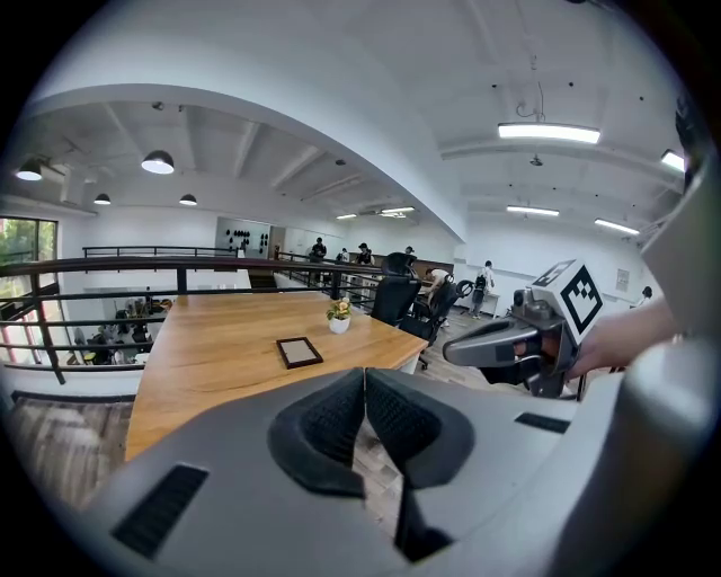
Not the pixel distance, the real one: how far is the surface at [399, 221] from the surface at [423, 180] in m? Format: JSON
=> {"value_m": 3.37}
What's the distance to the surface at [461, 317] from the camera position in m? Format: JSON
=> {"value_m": 4.03}
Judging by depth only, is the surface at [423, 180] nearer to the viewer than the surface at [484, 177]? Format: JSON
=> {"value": true}
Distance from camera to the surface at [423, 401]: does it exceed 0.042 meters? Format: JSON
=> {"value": true}
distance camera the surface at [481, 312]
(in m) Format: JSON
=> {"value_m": 4.35}
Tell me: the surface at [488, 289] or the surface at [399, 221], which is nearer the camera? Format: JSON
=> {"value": "surface at [488, 289]"}
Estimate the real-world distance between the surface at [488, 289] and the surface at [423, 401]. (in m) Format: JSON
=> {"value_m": 5.31}
